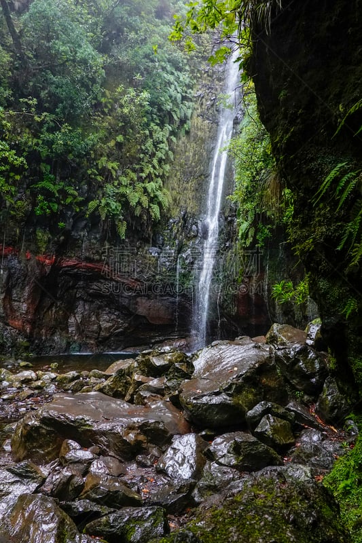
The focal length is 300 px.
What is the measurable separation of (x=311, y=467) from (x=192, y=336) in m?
10.5

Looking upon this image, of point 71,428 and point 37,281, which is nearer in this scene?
point 71,428

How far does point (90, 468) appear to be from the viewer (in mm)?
3406

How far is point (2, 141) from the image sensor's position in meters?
9.46

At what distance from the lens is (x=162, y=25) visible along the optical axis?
1586 cm

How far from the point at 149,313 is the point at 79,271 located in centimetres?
345

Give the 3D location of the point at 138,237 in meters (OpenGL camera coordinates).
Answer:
(-1.90, 1.52, -13.48)

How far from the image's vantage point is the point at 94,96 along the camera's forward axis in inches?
501

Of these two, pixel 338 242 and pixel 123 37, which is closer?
pixel 338 242

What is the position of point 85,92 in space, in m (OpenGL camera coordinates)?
(-3.72, 7.01, -11.91)

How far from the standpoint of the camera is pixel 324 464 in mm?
3092

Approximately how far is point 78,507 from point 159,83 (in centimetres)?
1620

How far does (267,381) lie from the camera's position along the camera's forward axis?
4.55 m

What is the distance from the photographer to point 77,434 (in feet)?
13.1

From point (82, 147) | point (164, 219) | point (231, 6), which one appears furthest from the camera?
point (164, 219)

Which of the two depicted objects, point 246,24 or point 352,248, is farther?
point 246,24

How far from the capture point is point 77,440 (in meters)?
3.98

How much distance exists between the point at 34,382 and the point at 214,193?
34.9 feet

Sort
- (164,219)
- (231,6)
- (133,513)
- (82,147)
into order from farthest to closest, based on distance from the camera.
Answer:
(164,219), (82,147), (231,6), (133,513)

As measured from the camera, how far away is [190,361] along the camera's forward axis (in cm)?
625

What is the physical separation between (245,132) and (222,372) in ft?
25.3

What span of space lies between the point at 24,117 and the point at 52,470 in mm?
11987

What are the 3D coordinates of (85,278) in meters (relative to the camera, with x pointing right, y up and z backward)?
(-4.06, -0.30, -12.91)
